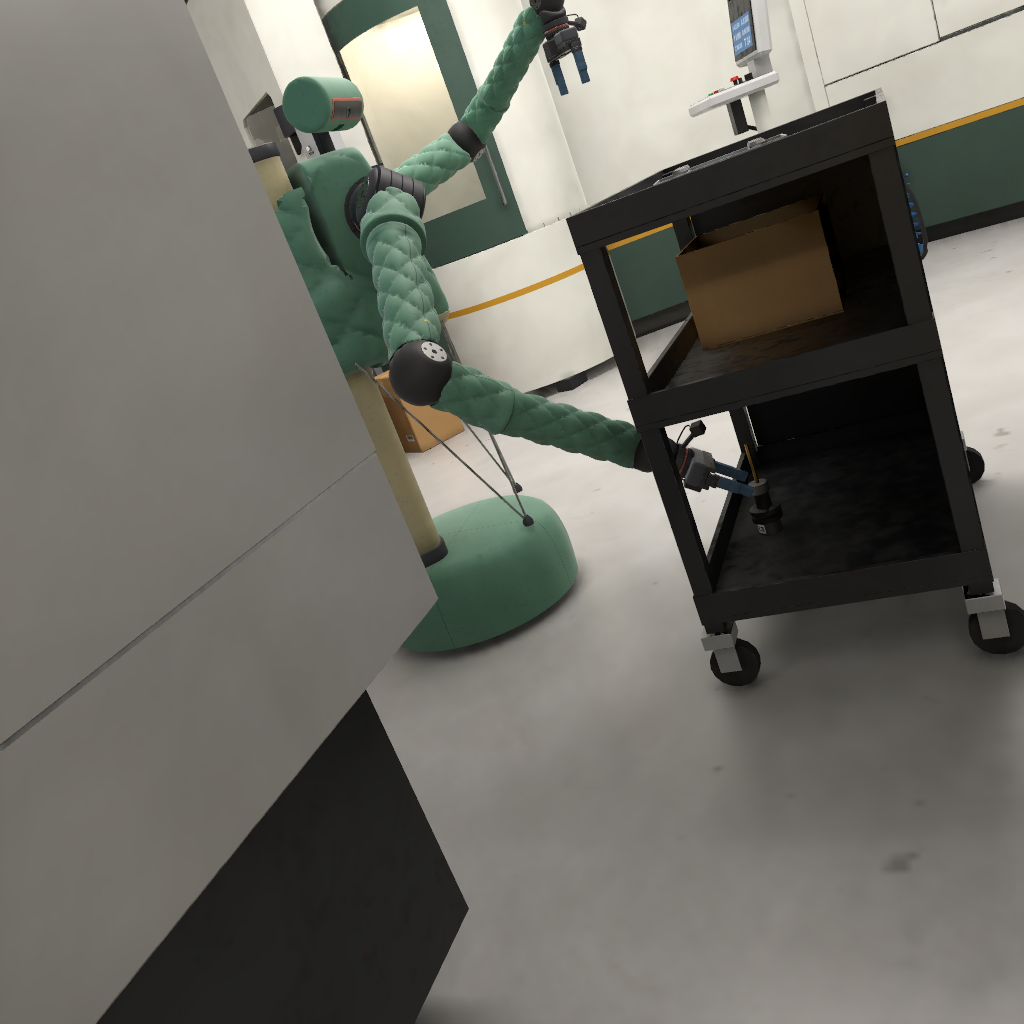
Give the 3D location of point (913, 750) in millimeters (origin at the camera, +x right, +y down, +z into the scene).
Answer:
(603, 358, 1410)

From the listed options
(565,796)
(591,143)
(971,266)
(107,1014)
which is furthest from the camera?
(591,143)

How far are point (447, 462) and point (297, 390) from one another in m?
3.148

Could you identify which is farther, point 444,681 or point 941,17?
point 941,17

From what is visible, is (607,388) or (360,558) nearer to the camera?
(360,558)

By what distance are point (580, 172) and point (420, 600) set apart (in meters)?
4.320

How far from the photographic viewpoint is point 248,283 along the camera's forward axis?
3.398ft

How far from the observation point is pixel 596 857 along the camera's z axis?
56.82 inches

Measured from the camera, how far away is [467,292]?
464.3cm

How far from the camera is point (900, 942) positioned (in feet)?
3.656

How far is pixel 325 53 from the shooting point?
4.463 metres

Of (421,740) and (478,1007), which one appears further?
(421,740)

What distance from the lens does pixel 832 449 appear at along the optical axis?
88.18 inches

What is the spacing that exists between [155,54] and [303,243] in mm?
1070

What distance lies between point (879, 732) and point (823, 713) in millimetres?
111

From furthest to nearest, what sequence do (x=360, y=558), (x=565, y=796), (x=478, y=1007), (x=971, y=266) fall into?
1. (x=971, y=266)
2. (x=565, y=796)
3. (x=478, y=1007)
4. (x=360, y=558)

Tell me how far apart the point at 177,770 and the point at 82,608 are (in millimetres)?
166

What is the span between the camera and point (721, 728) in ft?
5.362

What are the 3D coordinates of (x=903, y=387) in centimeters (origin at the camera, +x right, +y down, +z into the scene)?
(89.1, -28.3, 213.6)

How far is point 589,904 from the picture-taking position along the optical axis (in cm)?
135.6

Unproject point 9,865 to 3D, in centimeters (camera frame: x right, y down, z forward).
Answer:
(-35.8, 25.2, 66.8)

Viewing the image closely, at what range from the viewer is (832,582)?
5.188 ft

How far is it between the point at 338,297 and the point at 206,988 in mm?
1498
